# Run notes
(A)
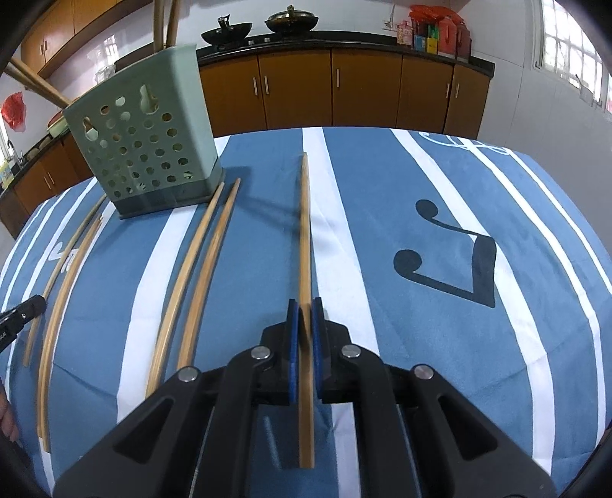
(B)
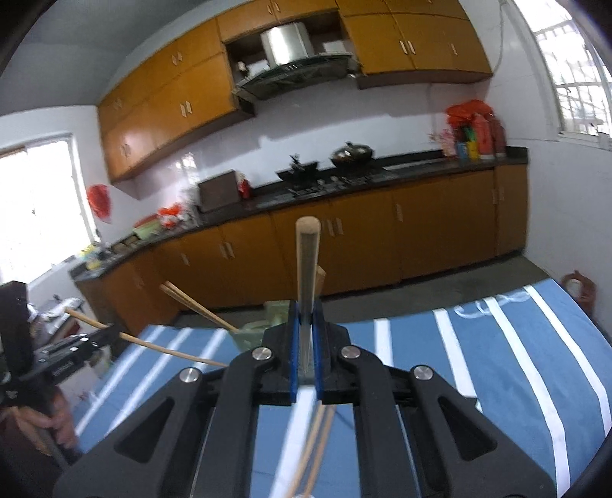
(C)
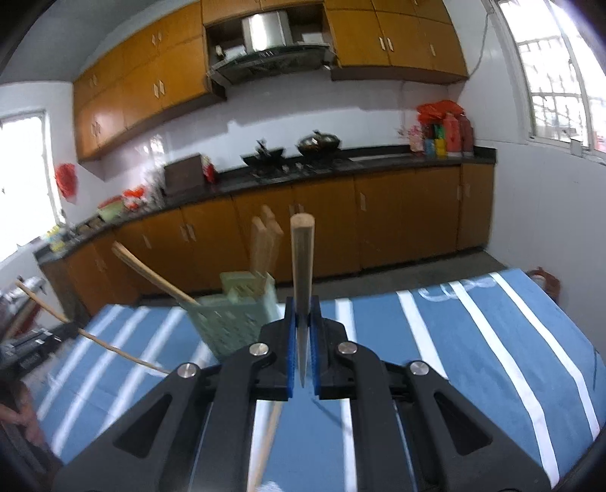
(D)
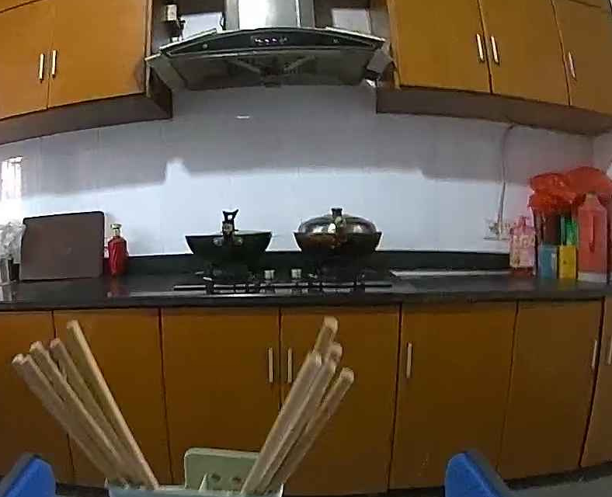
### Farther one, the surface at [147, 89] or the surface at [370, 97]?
the surface at [370, 97]

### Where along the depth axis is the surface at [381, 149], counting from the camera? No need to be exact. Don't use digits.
two hundred three centimetres

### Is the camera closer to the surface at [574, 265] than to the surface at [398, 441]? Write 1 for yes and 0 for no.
0

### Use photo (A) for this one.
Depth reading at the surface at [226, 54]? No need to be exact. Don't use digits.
eighty-three centimetres

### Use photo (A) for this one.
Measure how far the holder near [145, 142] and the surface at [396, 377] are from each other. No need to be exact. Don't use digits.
twenty-two centimetres

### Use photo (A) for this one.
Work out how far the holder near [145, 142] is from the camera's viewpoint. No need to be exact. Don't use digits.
fifteen centimetres

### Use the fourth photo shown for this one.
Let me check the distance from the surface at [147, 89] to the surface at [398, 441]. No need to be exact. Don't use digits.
one hundred fifty-three centimetres

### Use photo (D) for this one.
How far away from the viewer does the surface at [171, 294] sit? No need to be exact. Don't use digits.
one hundred forty-six centimetres

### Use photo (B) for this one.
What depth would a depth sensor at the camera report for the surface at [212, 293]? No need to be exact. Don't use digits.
one hundred seventy-seven centimetres

